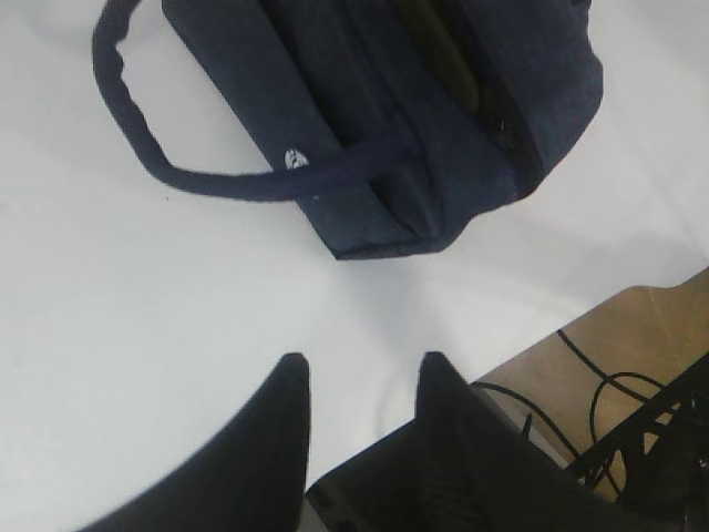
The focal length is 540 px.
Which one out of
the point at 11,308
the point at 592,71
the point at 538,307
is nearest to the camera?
the point at 592,71

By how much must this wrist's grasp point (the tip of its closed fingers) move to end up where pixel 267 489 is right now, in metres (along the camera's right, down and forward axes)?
(-0.014, -0.004, -0.049)

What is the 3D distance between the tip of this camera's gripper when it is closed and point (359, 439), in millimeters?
309

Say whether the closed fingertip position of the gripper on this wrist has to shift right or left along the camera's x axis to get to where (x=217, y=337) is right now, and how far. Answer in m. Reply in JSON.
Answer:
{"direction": "left", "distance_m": 0.099}

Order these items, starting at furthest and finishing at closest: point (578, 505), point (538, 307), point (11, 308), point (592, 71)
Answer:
point (538, 307) → point (11, 308) → point (592, 71) → point (578, 505)

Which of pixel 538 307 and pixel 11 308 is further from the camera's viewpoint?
pixel 538 307

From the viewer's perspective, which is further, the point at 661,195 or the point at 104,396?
the point at 661,195

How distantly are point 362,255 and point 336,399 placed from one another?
0.388 ft

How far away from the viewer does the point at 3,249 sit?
1.144 feet

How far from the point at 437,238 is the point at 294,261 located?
0.158 m

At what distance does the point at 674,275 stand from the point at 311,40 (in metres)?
0.401

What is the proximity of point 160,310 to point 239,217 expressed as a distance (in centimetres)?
8.3

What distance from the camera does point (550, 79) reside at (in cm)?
25.0

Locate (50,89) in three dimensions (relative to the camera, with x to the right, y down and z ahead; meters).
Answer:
(-0.197, -0.103, 0.355)

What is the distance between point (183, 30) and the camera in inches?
13.99

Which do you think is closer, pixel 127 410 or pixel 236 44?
pixel 236 44

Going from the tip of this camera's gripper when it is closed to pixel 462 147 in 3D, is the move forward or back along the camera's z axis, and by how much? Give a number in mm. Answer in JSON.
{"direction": "forward", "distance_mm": 110}

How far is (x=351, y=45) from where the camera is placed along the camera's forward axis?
0.717ft

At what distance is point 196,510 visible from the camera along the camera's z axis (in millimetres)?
64

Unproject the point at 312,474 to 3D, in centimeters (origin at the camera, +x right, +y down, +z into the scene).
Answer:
(-3.1, 16.6, 40.1)

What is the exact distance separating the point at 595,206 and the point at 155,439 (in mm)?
388

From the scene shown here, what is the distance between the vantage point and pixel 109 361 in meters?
0.365

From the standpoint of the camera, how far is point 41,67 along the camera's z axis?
354 mm

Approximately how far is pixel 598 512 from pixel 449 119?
186 mm

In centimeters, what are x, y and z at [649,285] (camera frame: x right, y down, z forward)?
(25.5, 3.2, 47.7)

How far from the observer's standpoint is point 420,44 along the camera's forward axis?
0.232 metres

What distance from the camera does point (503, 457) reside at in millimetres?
78
